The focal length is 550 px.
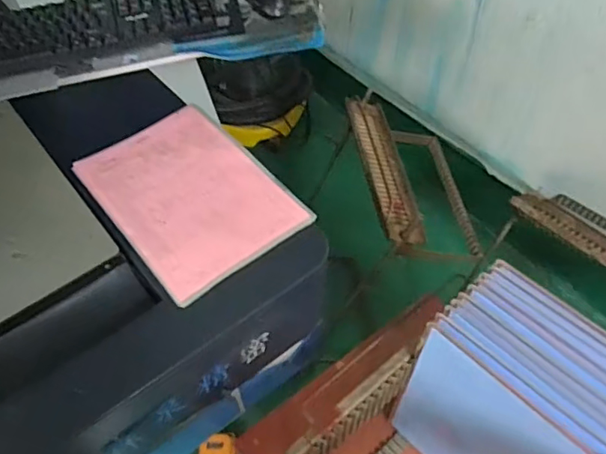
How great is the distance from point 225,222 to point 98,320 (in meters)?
0.22

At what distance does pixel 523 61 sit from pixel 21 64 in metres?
1.13

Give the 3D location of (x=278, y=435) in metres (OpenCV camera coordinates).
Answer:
(-0.040, 0.328, 0.854)

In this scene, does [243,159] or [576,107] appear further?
[576,107]

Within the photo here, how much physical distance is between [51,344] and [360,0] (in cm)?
144.7

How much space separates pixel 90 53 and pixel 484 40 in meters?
1.02

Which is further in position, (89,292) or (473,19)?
(473,19)

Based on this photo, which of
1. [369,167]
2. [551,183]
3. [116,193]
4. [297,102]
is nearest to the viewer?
[116,193]

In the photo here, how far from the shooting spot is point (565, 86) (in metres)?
1.35

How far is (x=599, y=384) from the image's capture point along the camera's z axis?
0.61 metres

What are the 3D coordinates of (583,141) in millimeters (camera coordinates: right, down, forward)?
(656, -198, 1378)

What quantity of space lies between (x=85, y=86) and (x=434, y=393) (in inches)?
25.66

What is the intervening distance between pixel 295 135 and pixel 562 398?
1.51 metres

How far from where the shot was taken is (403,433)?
33.88 inches

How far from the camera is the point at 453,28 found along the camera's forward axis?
1.47m

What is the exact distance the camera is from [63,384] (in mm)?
657

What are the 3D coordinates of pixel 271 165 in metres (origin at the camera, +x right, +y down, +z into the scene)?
(-0.113, -0.213, 1.923)

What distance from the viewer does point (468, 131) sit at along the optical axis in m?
1.61

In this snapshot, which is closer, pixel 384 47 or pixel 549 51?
pixel 549 51

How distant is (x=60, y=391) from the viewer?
0.66m

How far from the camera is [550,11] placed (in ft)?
4.26

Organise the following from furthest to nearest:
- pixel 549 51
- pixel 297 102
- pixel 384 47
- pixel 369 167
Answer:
1. pixel 297 102
2. pixel 384 47
3. pixel 549 51
4. pixel 369 167

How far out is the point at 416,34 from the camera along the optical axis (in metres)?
1.59
